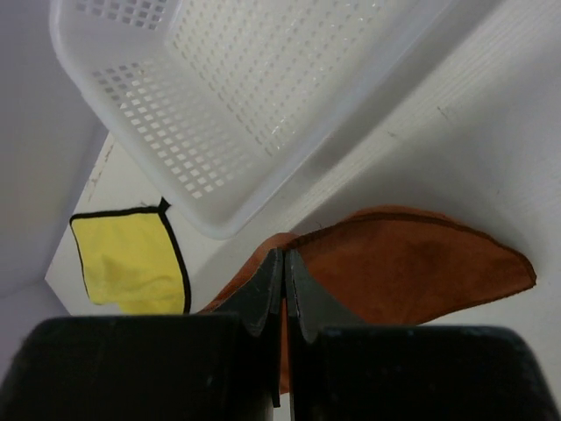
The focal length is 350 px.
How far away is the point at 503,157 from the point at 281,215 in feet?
0.712

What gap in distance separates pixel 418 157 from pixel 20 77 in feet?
1.301

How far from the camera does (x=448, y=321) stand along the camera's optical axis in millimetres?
329

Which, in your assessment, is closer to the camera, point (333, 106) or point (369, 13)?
point (333, 106)

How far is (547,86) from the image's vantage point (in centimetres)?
23.3

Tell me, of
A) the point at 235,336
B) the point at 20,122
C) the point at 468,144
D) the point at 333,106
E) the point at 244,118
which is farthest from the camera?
the point at 20,122

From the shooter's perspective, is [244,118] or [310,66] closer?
[310,66]

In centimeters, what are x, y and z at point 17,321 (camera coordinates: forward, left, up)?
(77.0, 61.2, -23.8)

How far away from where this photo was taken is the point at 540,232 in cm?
26.5

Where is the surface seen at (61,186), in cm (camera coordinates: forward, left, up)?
(55.3, 36.6, 4.8)

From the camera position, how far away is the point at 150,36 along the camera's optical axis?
1.184 ft

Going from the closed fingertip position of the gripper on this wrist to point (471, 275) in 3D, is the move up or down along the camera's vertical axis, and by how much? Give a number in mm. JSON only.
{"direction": "down", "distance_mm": 33}

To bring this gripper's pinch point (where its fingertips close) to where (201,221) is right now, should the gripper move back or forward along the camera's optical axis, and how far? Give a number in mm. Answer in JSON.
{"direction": "forward", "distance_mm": 152}

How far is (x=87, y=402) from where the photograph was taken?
0.029 metres

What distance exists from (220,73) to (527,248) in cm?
32.7

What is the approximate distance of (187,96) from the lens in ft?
1.197

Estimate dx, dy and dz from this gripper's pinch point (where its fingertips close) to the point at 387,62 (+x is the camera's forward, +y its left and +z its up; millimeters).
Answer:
(34, -55, 100)

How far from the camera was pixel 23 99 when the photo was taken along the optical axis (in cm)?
36.9

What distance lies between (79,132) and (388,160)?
0.419m

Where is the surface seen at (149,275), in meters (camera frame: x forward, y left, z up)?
(0.547, 0.220, -0.095)

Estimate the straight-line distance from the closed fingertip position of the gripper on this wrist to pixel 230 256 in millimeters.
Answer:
314

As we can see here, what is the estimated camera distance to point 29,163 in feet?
1.502

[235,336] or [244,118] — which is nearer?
[235,336]

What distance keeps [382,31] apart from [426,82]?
5.3 centimetres

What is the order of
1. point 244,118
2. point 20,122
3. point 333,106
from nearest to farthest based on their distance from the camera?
point 333,106 → point 244,118 → point 20,122

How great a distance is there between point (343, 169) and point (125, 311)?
0.479 m

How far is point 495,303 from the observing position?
0.988 ft
